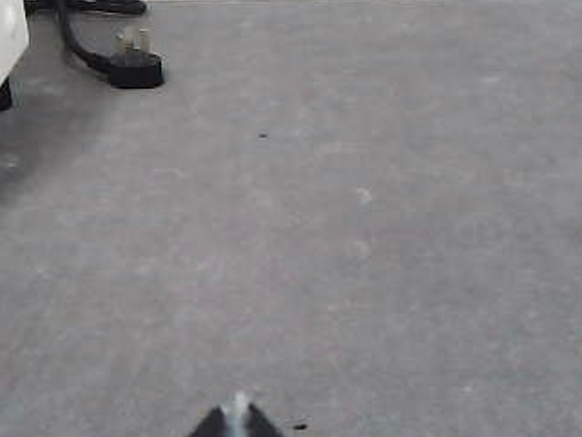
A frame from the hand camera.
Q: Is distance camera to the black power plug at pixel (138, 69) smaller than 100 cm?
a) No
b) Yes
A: b
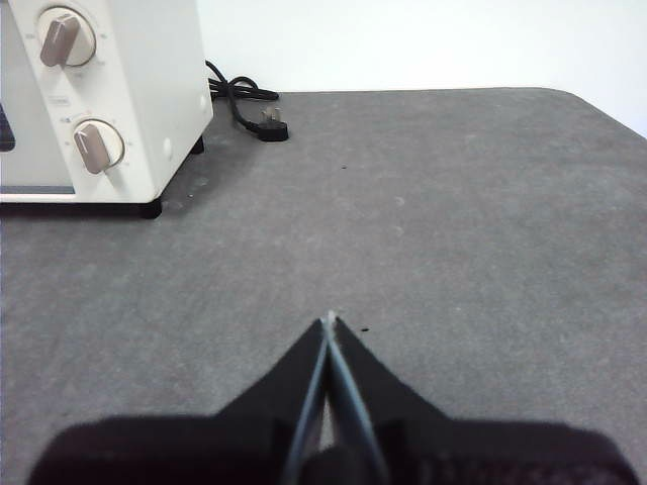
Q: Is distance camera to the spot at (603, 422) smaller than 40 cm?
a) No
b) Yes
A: b
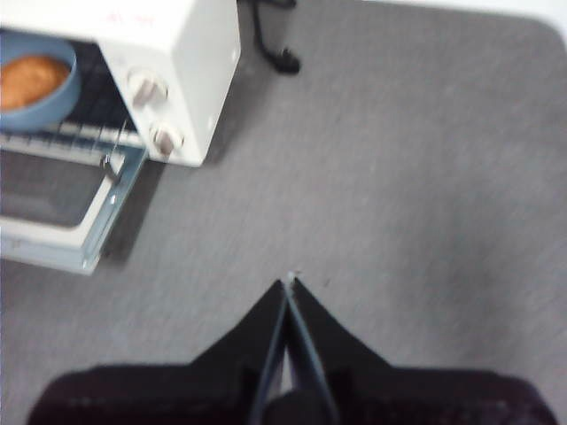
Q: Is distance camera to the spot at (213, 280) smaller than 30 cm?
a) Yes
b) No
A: b
